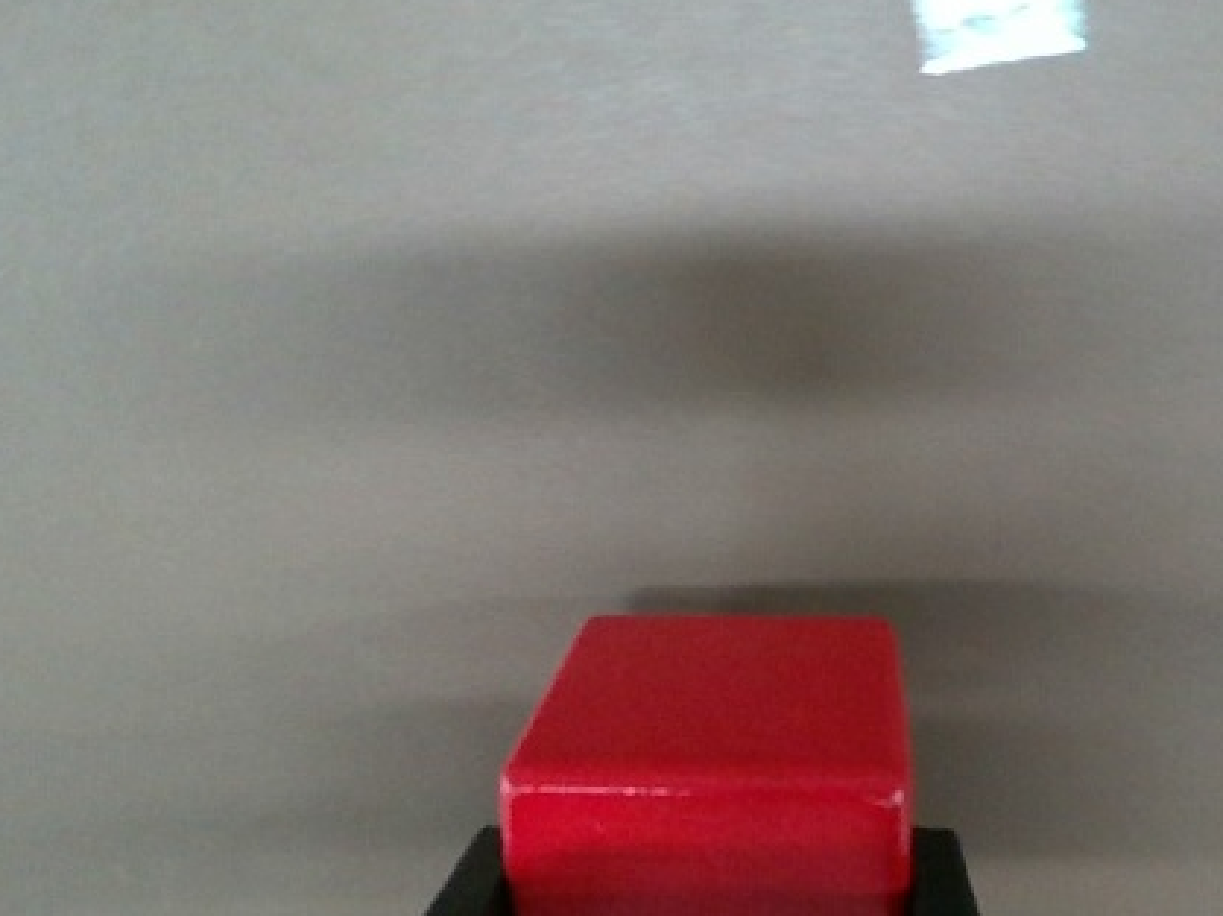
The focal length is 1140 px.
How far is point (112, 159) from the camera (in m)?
0.181
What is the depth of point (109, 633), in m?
0.202
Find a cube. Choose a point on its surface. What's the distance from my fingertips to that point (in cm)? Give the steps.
Where the fingertips would meet: at (713, 889), depth ≈ 16.4 cm
Cube: at (706, 782), depth ≈ 13.3 cm
Forward = object depth - fingertip depth = 13.3 - 16.4 = -3.1 cm
Right of the fingertips ≈ 0.1 cm
Down from the fingertips ≈ -2.5 cm
Distance = sqrt(forward^2 + right^2 + down^2) = sqrt((-3.1)^2 + 0.1^2 + (-2.5)^2) = 4.0 cm
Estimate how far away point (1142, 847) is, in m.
0.206
